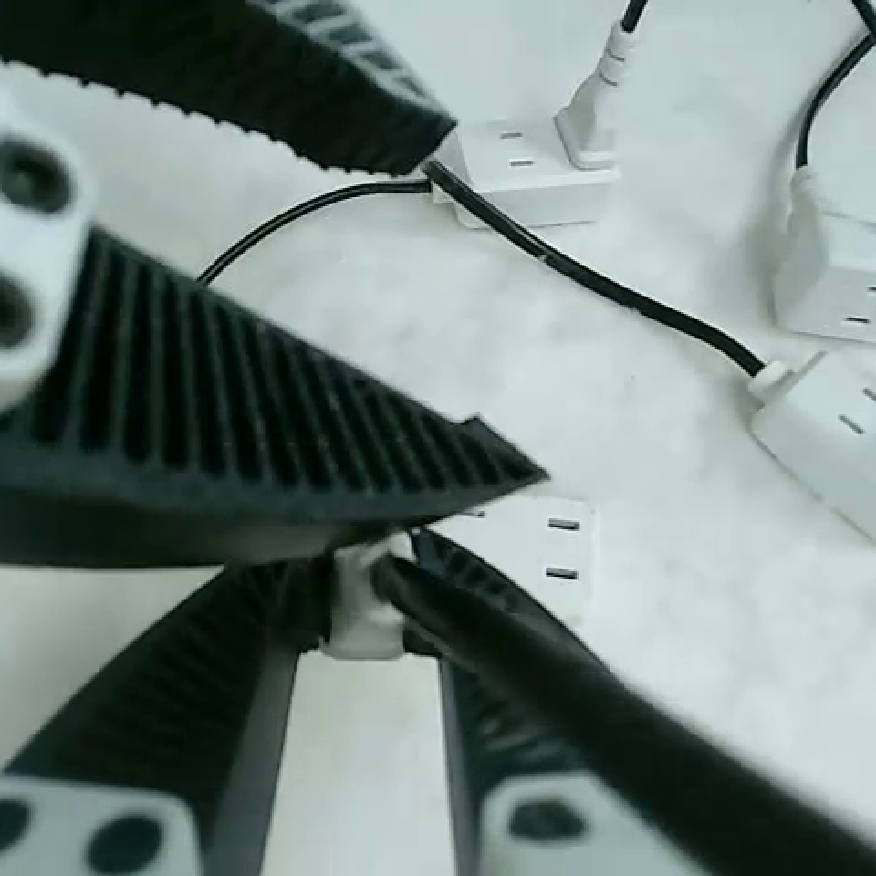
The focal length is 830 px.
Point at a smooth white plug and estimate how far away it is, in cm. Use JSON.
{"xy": [855, 281], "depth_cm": 22.5}
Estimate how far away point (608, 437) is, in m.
0.23
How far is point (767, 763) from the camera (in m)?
0.19
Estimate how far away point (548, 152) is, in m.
0.25
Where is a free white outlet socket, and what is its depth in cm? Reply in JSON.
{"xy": [513, 163], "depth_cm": 24.8}
